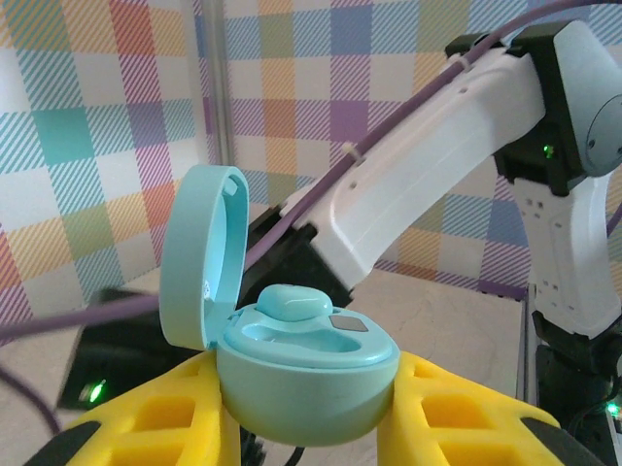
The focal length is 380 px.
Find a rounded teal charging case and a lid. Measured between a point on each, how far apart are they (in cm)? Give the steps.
Rounded teal charging case: pixel (307, 366), depth ≈ 6.4 cm
Lid: pixel (204, 252), depth ≈ 6.4 cm
Difference across the image ≈ 2.6 cm
Depth difference = 6.4 − 6.4 = 0.0 cm
Total distance = √(difference across the image² + depth difference²) = √(2.6² + 0.0²) = 2.6 cm
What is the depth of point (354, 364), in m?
0.065
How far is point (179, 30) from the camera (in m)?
0.816
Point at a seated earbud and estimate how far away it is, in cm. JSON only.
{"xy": [284, 303], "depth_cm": 8.5}
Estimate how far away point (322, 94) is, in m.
0.829
